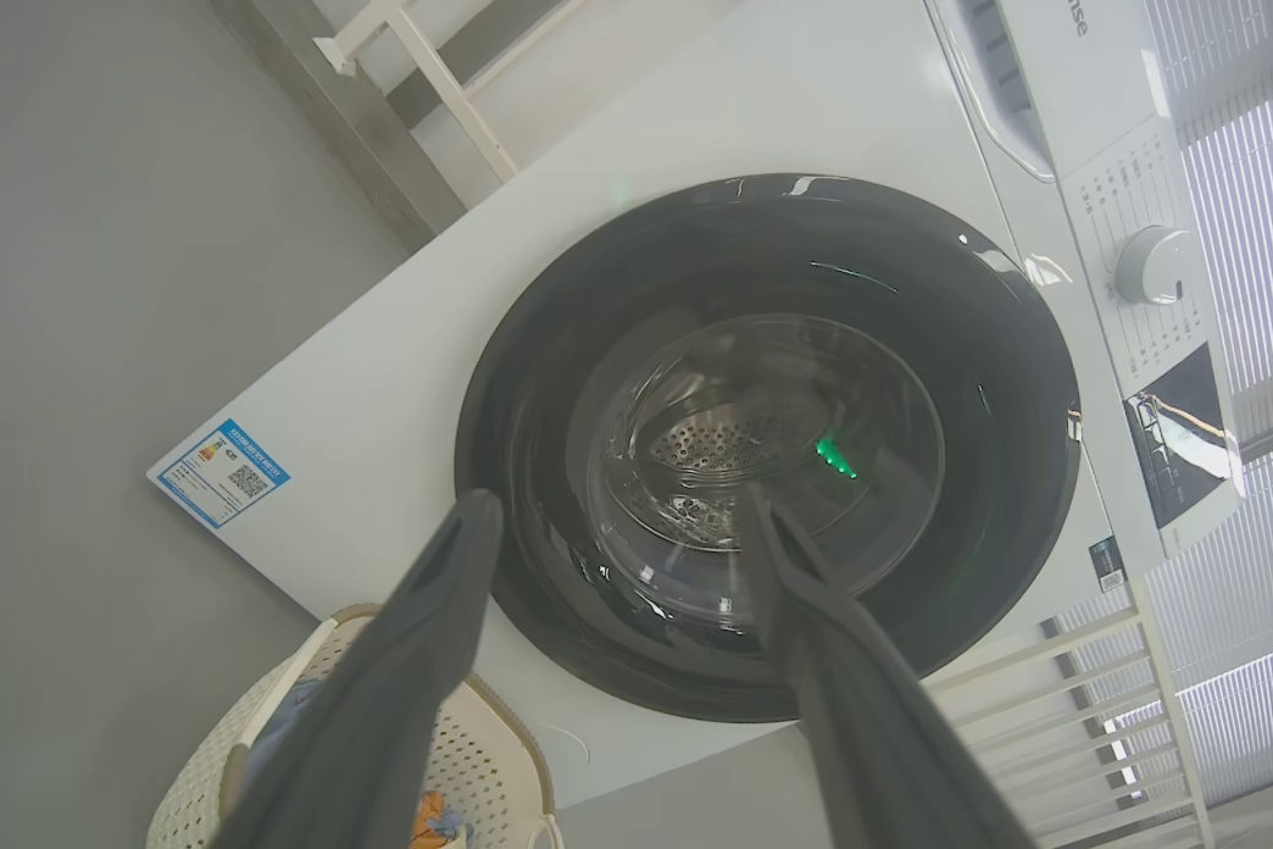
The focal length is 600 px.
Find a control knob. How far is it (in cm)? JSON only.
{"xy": [1151, 265], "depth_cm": 38.8}
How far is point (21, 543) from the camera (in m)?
0.423
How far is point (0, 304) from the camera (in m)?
0.494
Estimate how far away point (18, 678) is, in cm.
38.2
